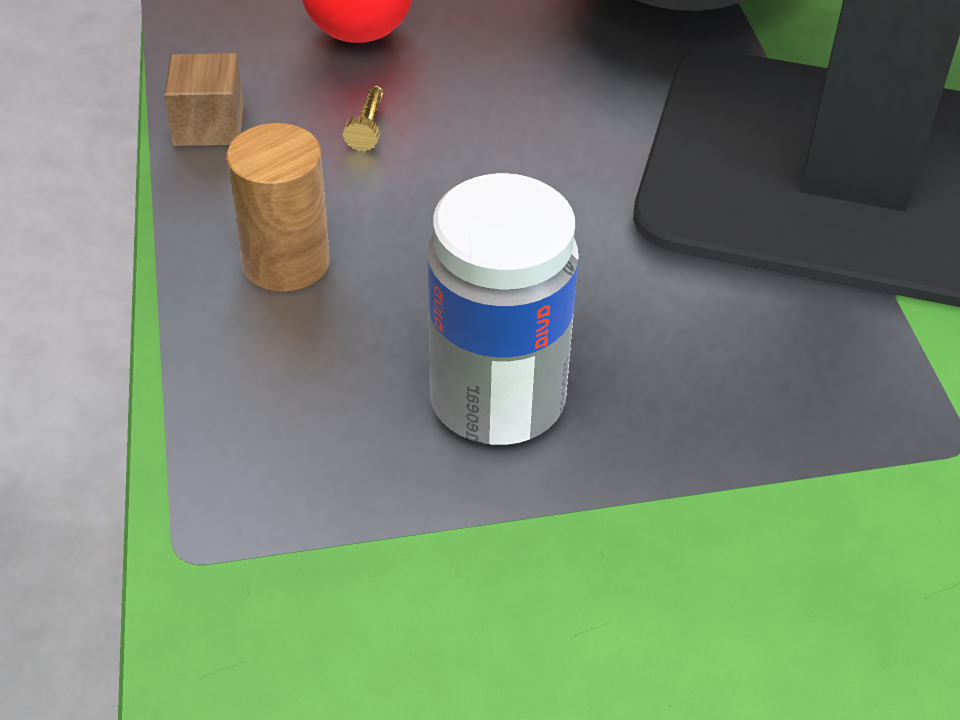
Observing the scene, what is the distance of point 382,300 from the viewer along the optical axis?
0.727 meters

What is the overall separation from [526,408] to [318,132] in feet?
0.826

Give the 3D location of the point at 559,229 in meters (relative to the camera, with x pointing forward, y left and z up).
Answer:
(0.595, -0.032, 0.053)

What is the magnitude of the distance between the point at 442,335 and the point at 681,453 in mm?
126

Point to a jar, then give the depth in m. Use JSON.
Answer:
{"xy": [501, 307], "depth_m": 0.593}

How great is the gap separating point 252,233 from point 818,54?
37.3cm

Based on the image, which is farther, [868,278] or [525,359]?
[868,278]

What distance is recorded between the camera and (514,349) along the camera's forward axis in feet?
2.009

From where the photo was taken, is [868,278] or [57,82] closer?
[868,278]

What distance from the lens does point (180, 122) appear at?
0.792 metres

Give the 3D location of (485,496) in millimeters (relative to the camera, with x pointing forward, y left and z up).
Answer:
(646, -2, -60)

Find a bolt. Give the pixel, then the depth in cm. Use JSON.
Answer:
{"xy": [364, 124], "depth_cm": 79.1}

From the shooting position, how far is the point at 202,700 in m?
0.577

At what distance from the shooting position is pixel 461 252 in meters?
0.585

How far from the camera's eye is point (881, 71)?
706 mm

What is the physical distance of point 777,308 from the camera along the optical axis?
727 mm

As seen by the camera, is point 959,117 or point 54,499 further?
point 54,499

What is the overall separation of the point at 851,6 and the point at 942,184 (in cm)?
13.7

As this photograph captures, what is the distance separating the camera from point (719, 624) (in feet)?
1.981
